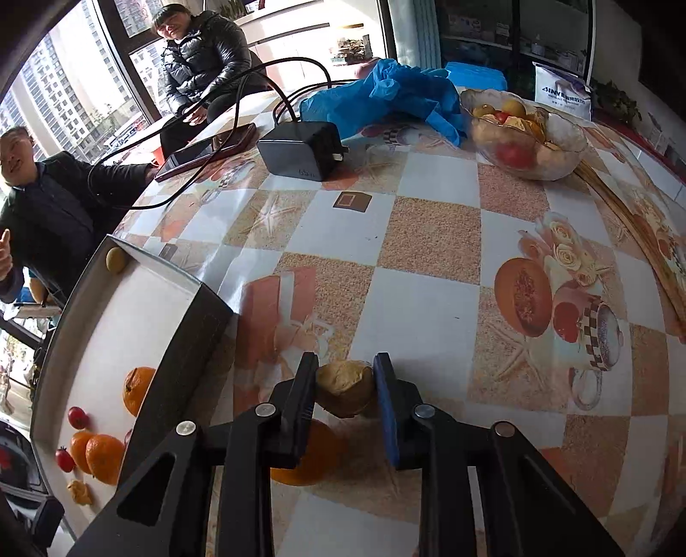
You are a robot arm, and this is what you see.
Is the black charger at (x=300, y=150) or is the patterned tablecloth at (x=428, y=240) the farther one from the camera?
Answer: black charger
What's the length of the vector from the patterned tablecloth at (x=428, y=240) to the orange at (x=309, y=465) in metres? Number only.
Answer: 0.140
For this image, determine the depth of the phone at (x=206, y=150). I need it in metres. Number only.
Answer: 0.286
please estimate depth for the orange at (x=309, y=465)
I need it in metres. Number only.
Answer: 0.086
Which one is farther, camera-wise: the blue plastic bag at (x=385, y=99) or the small brownish-yellow fruit at (x=345, y=386)?
Answer: blue plastic bag
